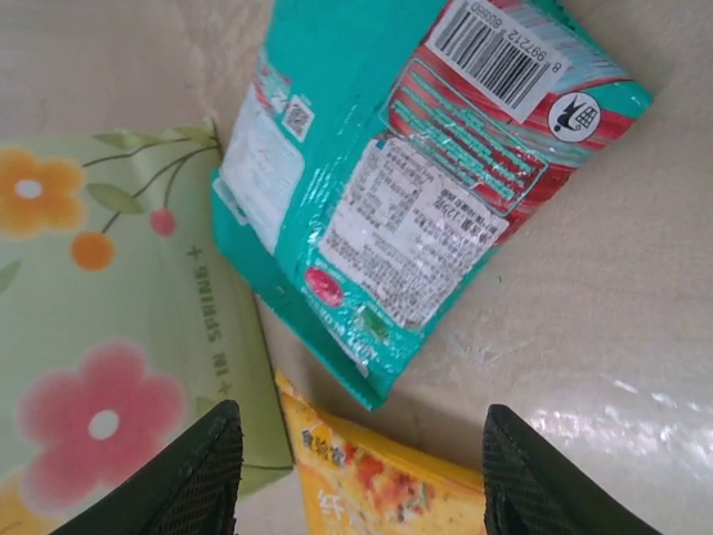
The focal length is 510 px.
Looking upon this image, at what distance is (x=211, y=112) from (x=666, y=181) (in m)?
0.220

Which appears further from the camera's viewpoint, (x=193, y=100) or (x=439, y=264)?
(x=193, y=100)

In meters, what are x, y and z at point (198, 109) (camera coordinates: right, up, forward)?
(-0.087, 0.087, 0.279)

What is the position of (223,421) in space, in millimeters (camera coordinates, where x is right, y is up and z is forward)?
(-23, -27, 88)

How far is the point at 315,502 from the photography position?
0.855 ft

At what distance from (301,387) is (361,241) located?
0.421ft

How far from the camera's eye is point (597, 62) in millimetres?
122

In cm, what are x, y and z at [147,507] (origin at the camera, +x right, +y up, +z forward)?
(-2.6, -3.0, 6.3)

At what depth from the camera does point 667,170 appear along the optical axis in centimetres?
12.8

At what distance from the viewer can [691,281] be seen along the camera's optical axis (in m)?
0.131

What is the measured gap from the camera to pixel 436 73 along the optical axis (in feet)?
0.458

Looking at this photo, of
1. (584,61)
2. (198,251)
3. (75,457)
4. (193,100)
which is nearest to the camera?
(584,61)

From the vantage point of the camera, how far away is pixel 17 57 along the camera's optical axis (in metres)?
0.485

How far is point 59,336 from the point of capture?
0.679ft

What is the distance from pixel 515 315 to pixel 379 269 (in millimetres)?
49

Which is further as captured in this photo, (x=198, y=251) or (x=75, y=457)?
(x=198, y=251)

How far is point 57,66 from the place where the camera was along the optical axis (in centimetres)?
41.6

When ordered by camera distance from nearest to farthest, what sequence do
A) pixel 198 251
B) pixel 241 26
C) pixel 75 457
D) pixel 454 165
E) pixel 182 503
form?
1. pixel 182 503
2. pixel 454 165
3. pixel 75 457
4. pixel 241 26
5. pixel 198 251

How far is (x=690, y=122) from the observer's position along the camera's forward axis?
12.2 centimetres

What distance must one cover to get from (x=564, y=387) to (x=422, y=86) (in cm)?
10.6

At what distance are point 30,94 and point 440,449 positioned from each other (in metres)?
0.507

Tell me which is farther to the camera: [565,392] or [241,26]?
[241,26]

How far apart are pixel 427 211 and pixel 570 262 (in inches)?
1.81
